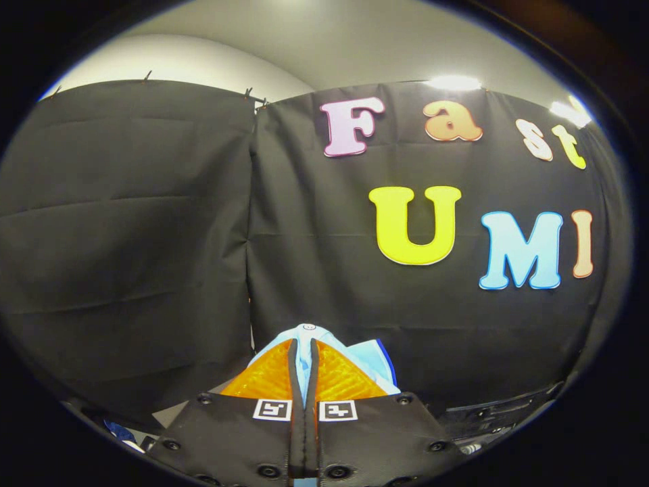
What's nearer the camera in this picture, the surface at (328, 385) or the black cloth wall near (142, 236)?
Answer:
The surface at (328, 385)
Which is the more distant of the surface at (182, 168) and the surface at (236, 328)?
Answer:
The surface at (236, 328)
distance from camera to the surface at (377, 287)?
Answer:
75.6 cm
